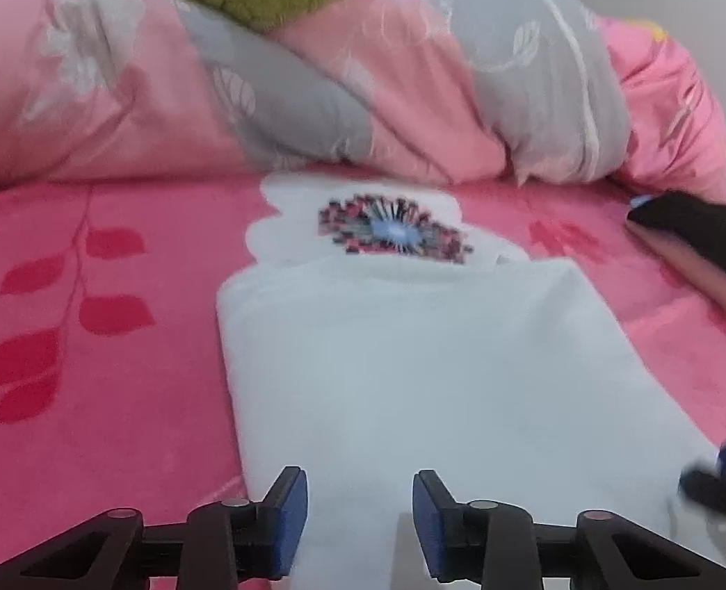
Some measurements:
<question>For this image, determine the depth of the spot at [72, 566]. Answer in cm.</question>
<answer>about 7.3 cm</answer>
<question>nearer the camera? the spot at [240, 348] or the spot at [183, 226]</question>
<answer>the spot at [240, 348]</answer>
<question>For this image, determine the depth of the spot at [576, 311]. Answer in cm.</question>
<answer>about 31.5 cm</answer>
<question>the spot at [683, 219] further from lens than the spot at [2, 508]
(Y/N)</question>
<answer>Y</answer>
